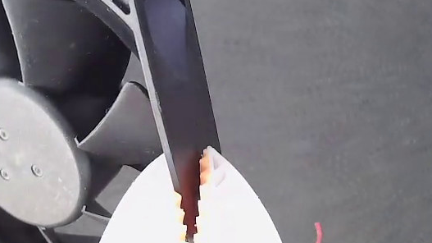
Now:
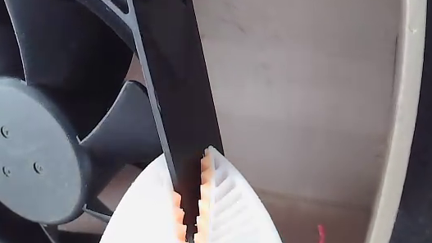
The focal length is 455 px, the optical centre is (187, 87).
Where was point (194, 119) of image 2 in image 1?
moved
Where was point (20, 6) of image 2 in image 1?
moved
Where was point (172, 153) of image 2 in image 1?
moved
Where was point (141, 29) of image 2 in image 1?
moved
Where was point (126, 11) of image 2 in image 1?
moved
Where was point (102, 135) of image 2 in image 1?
moved
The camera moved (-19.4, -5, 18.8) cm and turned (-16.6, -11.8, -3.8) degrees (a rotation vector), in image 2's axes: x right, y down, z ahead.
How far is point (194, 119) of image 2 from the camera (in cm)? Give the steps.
Same point in image 1: it moved, so can't triangulate
Depth ≈ 13.9 cm
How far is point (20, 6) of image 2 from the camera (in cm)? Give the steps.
Same point in image 1: it moved, so can't triangulate
Depth ≈ 13.0 cm
